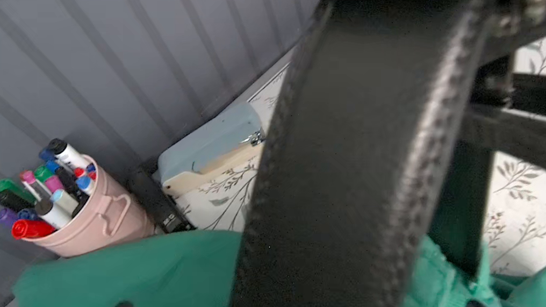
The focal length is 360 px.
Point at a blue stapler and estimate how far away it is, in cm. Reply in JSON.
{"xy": [225, 144], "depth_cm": 45.7}
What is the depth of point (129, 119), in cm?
47.9
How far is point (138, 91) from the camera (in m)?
0.472
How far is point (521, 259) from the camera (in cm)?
34.4
